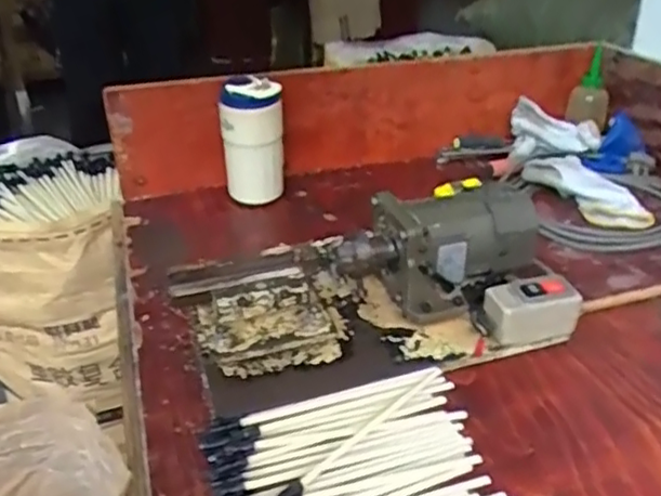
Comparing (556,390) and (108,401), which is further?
(108,401)

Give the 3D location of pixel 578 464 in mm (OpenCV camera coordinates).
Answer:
(194, 169, 532)

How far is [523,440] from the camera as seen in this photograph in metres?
0.55

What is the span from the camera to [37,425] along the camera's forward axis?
1.866ft

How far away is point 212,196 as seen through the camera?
934 millimetres

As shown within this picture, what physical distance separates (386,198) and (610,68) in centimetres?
53.9

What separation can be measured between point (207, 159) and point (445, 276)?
0.50 m

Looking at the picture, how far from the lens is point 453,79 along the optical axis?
971 mm

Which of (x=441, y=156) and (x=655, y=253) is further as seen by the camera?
(x=441, y=156)

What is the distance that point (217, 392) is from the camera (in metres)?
0.61

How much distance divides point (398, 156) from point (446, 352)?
0.46 m

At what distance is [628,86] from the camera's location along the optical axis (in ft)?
3.28

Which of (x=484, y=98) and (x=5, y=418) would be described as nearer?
(x=5, y=418)

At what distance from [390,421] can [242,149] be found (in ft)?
1.45

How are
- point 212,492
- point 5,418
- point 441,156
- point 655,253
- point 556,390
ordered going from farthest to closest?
point 441,156, point 655,253, point 556,390, point 5,418, point 212,492

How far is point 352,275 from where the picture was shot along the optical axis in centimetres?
68.4

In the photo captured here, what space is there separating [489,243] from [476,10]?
1.91m

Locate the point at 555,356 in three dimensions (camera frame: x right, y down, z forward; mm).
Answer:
(214, 104, 645)

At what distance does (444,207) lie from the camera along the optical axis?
674 millimetres

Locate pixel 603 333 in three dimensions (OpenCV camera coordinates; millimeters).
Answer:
(270, 84, 671)

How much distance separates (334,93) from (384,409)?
511 millimetres

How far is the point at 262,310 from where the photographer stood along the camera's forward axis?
0.64 m

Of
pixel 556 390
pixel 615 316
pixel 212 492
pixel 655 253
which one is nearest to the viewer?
pixel 212 492
